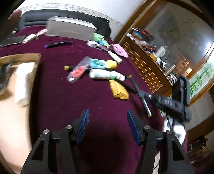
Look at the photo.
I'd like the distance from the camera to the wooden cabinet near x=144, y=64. 95.5 cm
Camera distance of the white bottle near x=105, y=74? 27.7 cm
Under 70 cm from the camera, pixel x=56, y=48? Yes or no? yes
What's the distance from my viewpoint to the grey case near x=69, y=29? 30.8 cm
